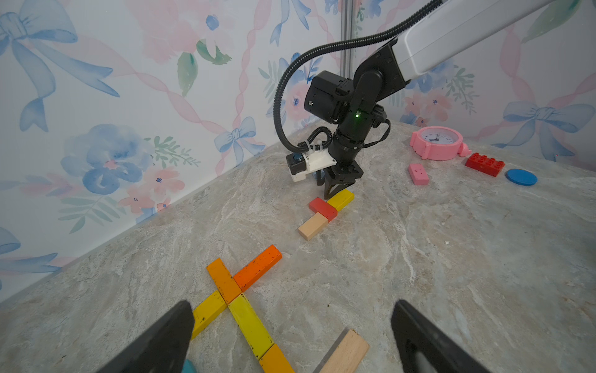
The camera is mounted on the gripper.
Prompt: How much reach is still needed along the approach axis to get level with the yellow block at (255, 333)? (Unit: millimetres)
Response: About 117 mm.

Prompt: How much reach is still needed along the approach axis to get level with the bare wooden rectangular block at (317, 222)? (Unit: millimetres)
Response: About 293 mm.

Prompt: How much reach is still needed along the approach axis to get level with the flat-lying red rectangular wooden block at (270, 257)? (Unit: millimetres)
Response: About 228 mm.

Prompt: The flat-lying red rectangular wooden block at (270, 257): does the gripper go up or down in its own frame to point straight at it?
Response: Down.

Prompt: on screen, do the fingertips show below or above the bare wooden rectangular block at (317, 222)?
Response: Below.

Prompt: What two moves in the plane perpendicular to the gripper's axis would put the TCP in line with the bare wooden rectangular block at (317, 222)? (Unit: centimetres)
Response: 4.9 cm right / 16.4 cm down.

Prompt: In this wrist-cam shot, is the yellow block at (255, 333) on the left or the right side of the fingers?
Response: Left.

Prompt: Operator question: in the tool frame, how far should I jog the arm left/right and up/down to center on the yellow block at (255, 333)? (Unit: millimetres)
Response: 55 mm left / 218 mm down.

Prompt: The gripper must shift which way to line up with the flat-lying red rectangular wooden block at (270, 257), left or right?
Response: Left.

